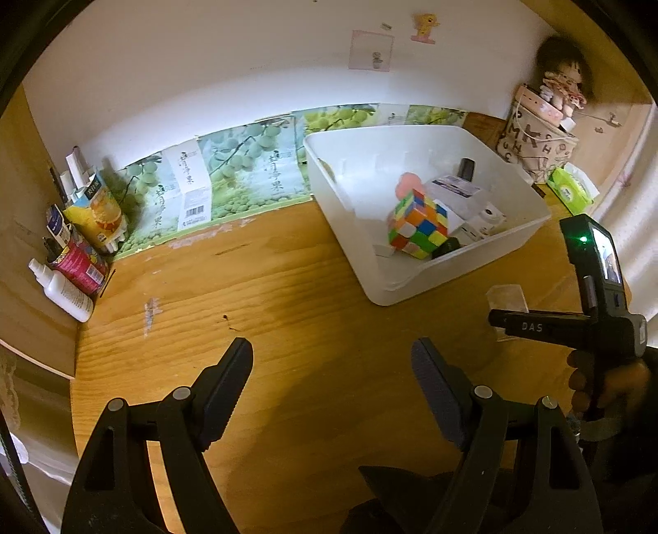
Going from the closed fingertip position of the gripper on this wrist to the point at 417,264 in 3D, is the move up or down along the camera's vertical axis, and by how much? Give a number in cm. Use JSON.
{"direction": "up", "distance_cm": 4.8}

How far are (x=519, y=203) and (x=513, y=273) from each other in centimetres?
11.9

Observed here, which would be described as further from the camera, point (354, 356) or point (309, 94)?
point (309, 94)

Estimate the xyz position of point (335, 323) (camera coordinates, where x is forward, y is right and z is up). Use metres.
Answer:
(0.259, 0.006, -0.050)

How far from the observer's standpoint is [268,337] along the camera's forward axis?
24.9 cm

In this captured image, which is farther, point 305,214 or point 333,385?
point 305,214

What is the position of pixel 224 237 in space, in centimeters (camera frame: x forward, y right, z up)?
(32.1, -14.2, 5.1)

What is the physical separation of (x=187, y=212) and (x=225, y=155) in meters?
0.110

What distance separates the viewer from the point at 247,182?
0.381m

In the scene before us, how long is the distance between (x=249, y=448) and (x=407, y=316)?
0.698 ft

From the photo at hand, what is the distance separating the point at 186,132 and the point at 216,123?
4.9 centimetres

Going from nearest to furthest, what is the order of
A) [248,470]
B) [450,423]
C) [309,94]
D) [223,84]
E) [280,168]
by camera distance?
[450,423]
[248,470]
[223,84]
[309,94]
[280,168]

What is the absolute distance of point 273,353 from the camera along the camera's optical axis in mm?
241

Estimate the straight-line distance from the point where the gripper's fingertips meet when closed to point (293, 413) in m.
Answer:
0.127

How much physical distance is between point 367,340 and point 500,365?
165 mm

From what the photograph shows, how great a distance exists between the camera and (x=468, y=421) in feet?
0.205

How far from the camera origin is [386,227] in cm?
32.8

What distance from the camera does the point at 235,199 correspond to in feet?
1.178

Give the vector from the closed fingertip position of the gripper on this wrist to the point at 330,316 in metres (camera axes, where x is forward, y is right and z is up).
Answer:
(0.133, 0.001, -0.009)

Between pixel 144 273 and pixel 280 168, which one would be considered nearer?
pixel 144 273

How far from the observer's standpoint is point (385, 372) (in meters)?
0.231

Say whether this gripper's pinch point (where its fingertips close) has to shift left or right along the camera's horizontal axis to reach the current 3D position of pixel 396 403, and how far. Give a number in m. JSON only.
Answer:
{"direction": "right", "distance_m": 0.064}

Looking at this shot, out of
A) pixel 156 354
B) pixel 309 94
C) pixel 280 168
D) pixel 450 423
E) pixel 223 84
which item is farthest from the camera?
pixel 280 168

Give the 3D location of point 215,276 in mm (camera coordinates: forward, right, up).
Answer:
(288, -140, -2)

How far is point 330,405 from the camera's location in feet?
0.702

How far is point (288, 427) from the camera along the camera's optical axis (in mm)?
201

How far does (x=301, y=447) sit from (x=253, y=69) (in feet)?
1.483
